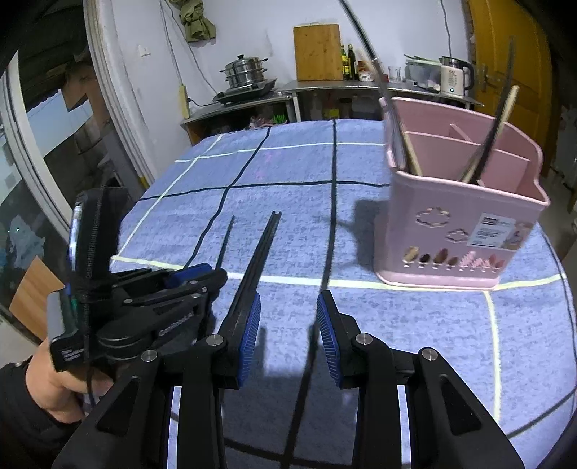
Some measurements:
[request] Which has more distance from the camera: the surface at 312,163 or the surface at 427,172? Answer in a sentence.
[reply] Between the surface at 427,172 and the surface at 312,163, the one lying at greater depth is the surface at 312,163.
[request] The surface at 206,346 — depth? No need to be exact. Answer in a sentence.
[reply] The picture puts the surface at 206,346 at a depth of 3 inches.
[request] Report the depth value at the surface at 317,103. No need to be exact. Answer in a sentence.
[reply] The surface at 317,103 sits 49 inches from the camera.
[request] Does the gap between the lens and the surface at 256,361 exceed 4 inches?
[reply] yes
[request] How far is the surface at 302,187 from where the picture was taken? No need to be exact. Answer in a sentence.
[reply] The scene depth at the surface at 302,187 is 12 inches.
